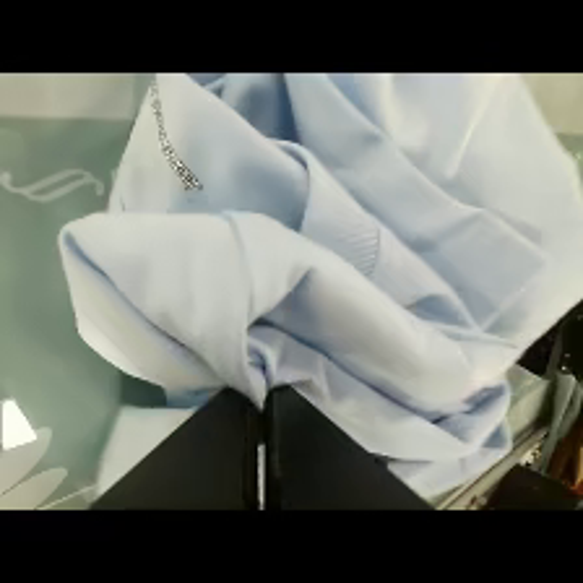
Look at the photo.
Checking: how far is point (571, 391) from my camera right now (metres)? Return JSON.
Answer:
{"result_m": 0.72}
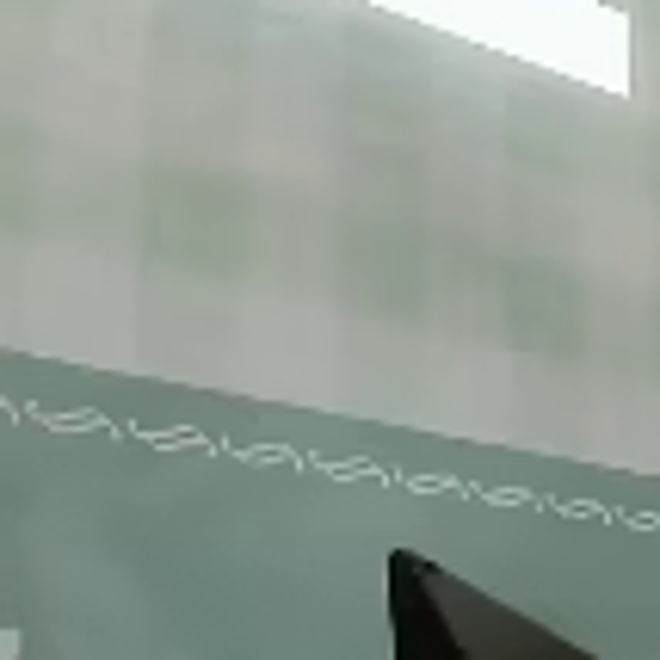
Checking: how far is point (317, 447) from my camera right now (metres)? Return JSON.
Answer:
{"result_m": 0.51}
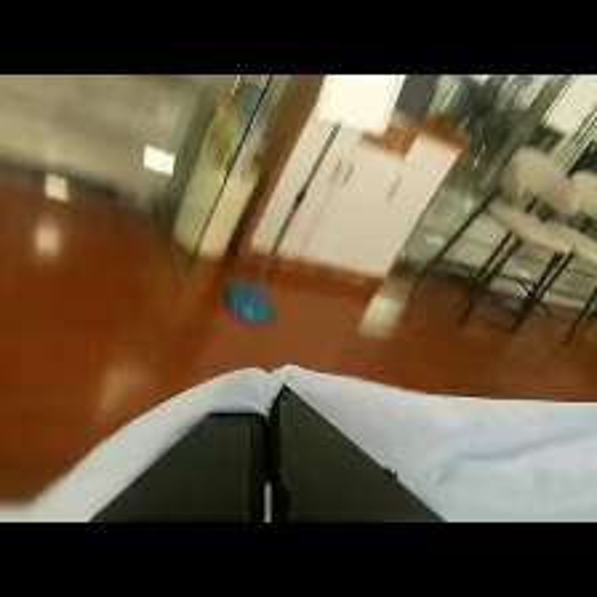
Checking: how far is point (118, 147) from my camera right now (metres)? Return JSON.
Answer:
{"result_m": 2.51}
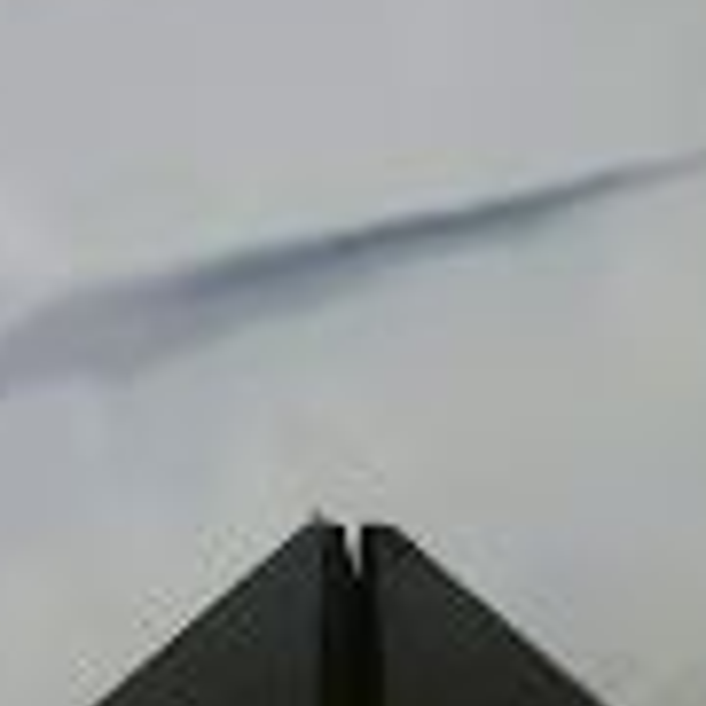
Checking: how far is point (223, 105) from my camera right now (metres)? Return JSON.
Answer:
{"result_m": 0.30}
